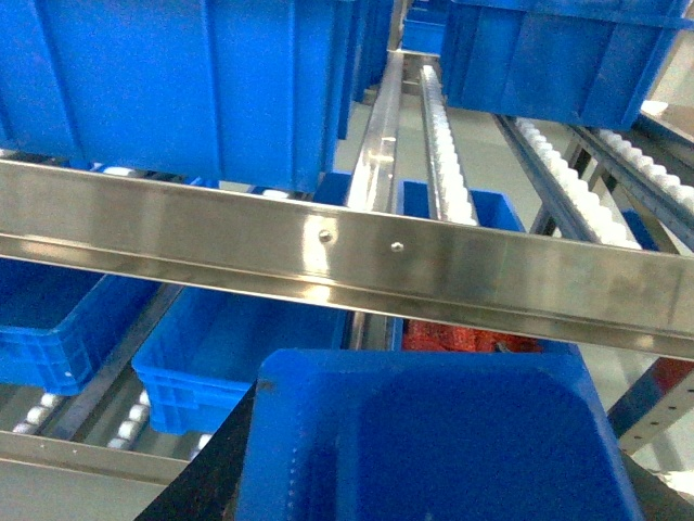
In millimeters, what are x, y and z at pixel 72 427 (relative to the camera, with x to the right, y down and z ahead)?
(-496, 274, 753)

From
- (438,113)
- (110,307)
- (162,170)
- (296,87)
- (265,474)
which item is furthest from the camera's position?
(110,307)

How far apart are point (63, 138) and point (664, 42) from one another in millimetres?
804

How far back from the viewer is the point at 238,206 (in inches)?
13.31

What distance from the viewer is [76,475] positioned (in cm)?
75.8

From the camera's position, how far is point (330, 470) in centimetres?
6.6

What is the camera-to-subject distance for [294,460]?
0.067 meters

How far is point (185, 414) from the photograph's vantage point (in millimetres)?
733

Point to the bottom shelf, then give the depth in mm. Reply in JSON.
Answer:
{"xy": [81, 418], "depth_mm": 765}

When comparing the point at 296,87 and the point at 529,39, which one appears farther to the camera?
the point at 529,39

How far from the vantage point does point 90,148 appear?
0.396m

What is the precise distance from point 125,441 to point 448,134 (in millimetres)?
741

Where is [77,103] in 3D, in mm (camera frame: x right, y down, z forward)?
(-239, -143, 371)

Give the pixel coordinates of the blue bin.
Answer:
[233,347]

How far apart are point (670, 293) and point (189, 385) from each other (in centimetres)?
63.1

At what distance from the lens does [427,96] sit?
807mm

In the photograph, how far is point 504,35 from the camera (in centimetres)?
67.8

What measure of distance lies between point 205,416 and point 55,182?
1.635 feet

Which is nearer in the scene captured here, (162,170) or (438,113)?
(162,170)
